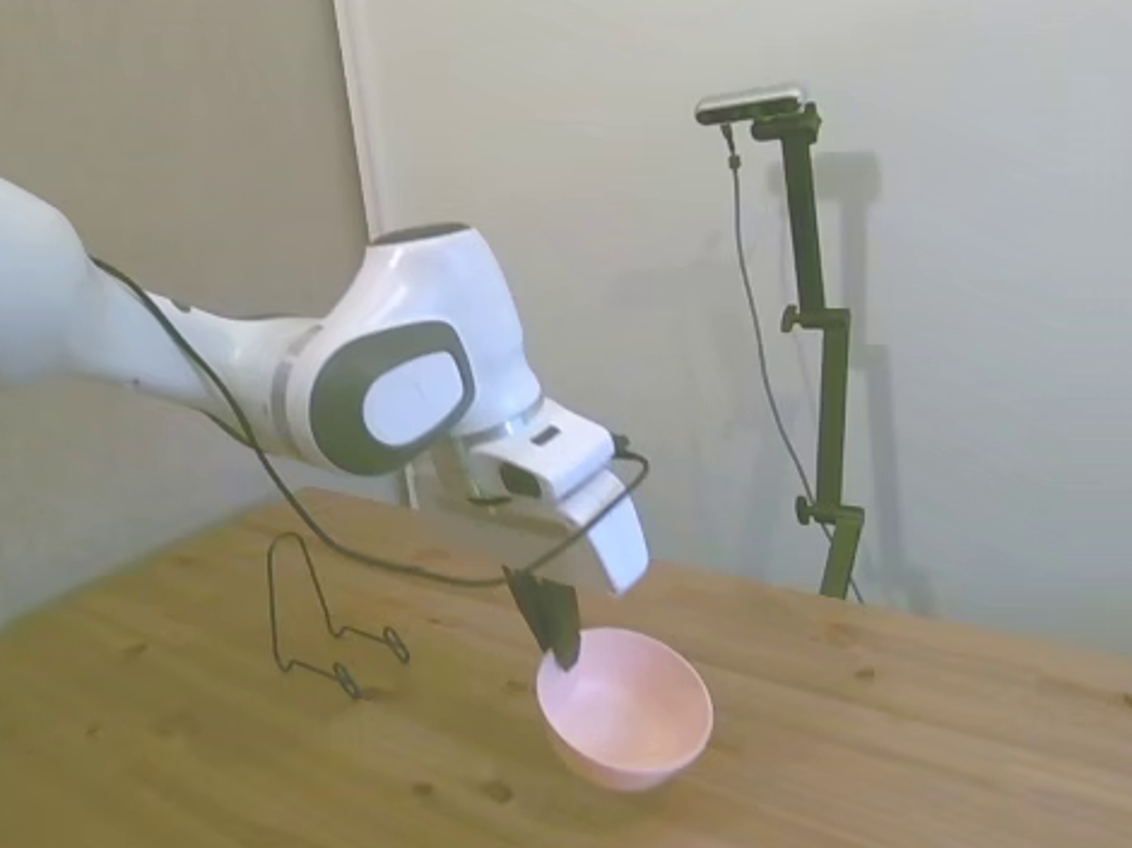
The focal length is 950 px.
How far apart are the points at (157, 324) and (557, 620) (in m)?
0.345
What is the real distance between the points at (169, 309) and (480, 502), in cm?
24.0
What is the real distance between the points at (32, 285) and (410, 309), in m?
0.216
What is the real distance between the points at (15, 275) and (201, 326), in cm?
18.5
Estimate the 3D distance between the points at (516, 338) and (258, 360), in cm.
16.5
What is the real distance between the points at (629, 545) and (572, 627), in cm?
12.3
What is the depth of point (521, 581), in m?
0.693
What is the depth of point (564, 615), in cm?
68.5
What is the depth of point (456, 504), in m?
0.703
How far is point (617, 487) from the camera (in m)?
0.603
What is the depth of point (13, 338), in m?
0.431
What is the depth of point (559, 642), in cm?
69.2
